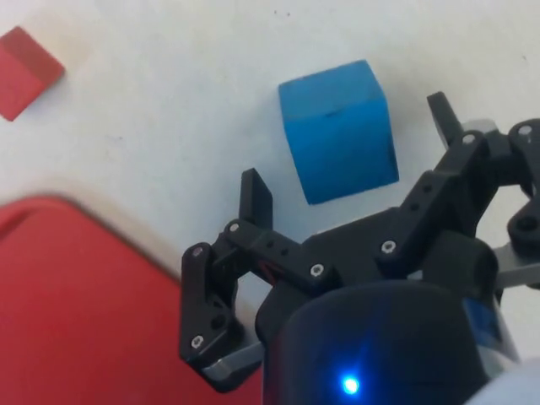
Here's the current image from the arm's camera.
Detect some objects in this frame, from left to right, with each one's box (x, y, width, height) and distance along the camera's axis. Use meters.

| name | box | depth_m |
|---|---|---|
| red cube | [0, 27, 64, 94] | 0.245 |
| red tray | [0, 197, 262, 208] | 0.371 |
| blue cube | [278, 61, 121, 143] | 0.235 |

